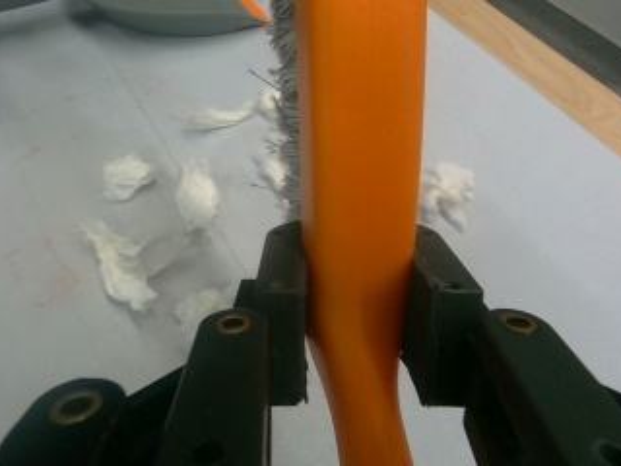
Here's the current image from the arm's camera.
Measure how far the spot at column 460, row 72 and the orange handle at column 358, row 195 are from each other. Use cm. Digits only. 34.4
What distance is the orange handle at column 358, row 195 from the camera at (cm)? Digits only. 8.0
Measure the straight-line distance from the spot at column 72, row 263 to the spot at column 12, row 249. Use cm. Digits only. 3.8
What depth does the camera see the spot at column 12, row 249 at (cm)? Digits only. 25.2
